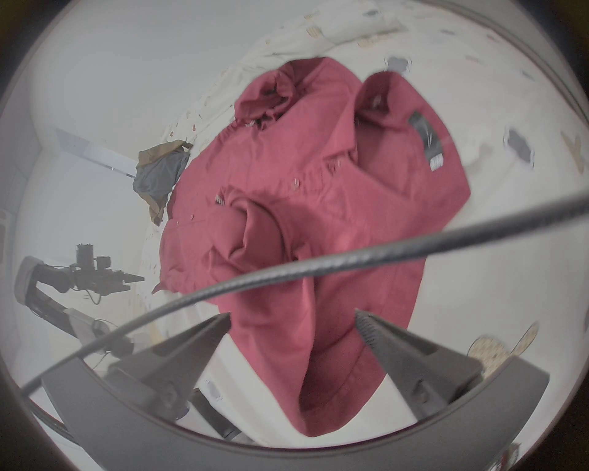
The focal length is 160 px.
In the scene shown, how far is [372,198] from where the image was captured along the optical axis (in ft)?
0.380

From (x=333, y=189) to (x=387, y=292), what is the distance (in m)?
0.098

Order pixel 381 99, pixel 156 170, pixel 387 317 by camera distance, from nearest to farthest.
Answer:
pixel 387 317 → pixel 381 99 → pixel 156 170

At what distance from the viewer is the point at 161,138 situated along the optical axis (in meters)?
0.975

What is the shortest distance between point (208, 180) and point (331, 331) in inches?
15.38

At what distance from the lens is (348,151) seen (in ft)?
0.442

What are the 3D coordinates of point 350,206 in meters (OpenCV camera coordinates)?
(0.048, -0.025, 0.129)

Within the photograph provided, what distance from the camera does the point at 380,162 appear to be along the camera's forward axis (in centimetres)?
12.9

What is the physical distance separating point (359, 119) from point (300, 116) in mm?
91

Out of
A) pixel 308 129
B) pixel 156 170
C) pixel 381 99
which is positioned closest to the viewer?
pixel 381 99

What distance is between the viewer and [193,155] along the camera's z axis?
575 millimetres

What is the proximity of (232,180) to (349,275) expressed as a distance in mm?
254

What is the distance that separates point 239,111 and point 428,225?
31.4 cm

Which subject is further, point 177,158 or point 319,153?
point 177,158

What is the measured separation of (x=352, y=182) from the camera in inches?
4.90

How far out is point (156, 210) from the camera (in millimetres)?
650

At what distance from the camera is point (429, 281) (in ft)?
0.309

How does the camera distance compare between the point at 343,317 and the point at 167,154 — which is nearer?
the point at 343,317

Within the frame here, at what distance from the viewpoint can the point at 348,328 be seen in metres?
0.113

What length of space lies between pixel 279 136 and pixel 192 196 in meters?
0.294

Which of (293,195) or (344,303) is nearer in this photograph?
(344,303)

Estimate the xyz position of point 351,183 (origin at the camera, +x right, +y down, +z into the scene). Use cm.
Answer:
(4.8, -4.4, 12.5)

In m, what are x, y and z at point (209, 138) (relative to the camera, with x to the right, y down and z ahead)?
(-0.315, -0.365, 0.496)
